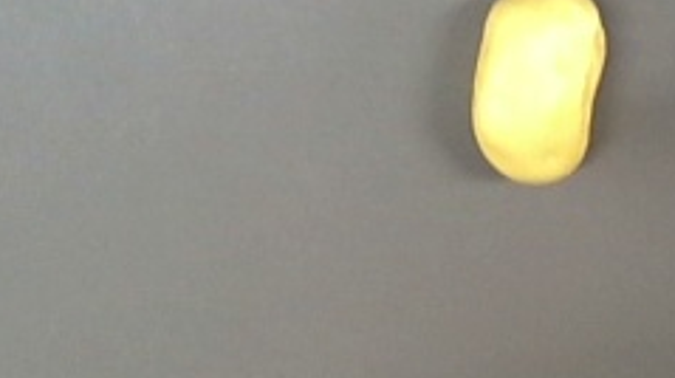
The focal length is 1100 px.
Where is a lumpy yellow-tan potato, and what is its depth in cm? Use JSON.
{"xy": [543, 29], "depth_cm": 49.2}
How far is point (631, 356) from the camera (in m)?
0.557
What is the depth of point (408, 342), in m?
0.559
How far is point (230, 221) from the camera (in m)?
0.552
